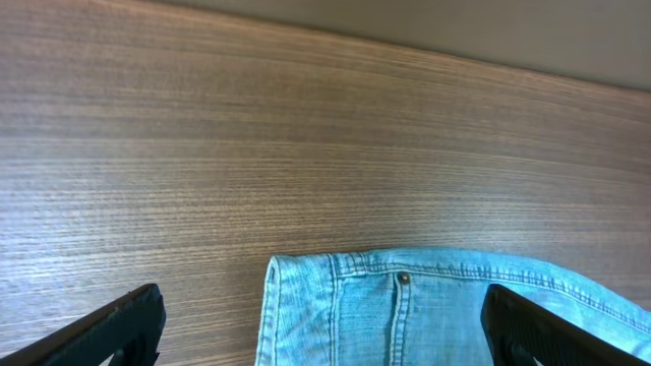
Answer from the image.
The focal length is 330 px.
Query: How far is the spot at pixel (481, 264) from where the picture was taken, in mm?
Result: 256
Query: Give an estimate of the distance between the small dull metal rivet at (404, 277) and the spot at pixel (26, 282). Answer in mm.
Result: 230
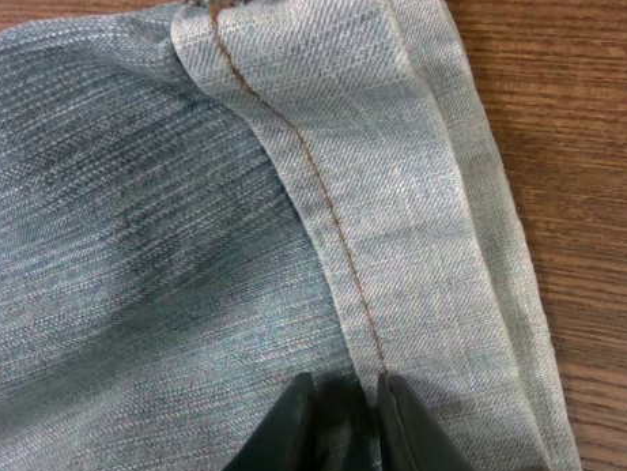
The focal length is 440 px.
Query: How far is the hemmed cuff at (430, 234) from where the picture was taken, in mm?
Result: 96
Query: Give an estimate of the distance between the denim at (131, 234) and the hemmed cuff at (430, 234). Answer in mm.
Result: 66
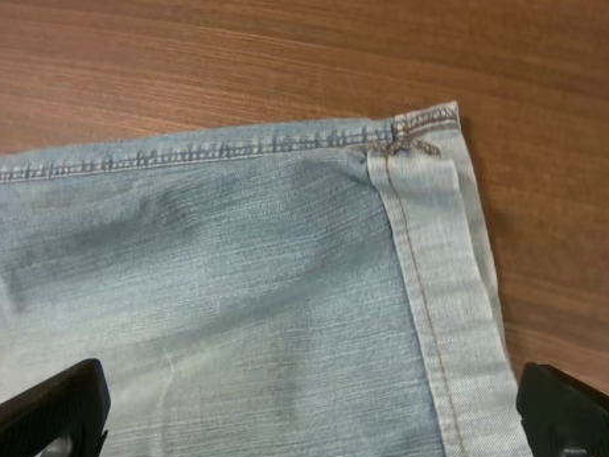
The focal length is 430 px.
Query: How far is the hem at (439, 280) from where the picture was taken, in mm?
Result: 203
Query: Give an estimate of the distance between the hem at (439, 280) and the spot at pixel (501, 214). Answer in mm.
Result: 48
